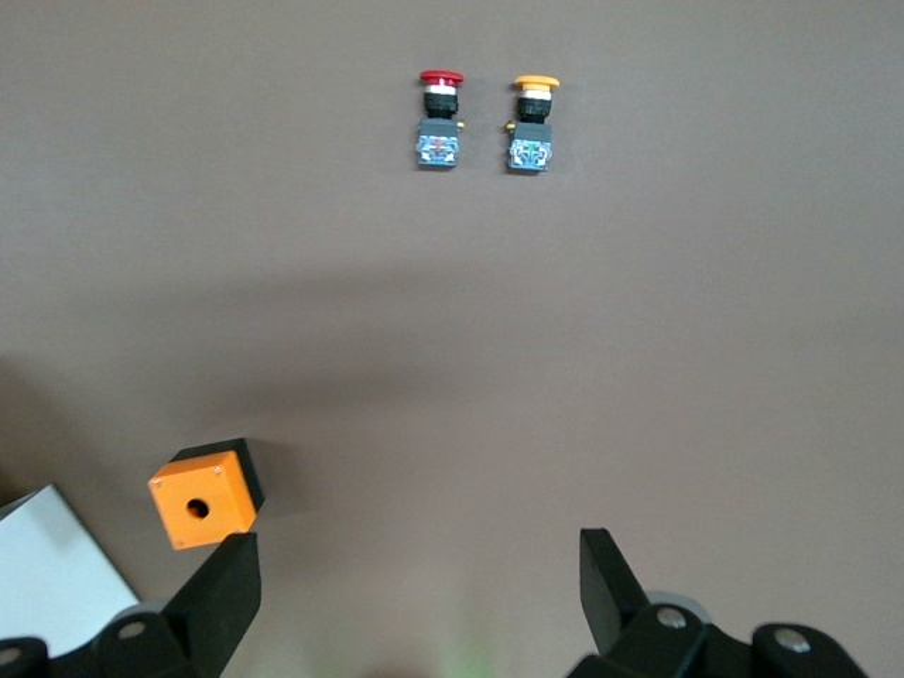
<question>To get my fingers lined up with the red-capped button, which way and how far do I move sideways? No need to be exact.</question>
<answer>Right: 13 mm</answer>
<question>tcp to the red-capped button along the approach axis, how far
(a) 226 mm
(b) 461 mm
(c) 323 mm</question>
<answer>(c) 323 mm</answer>
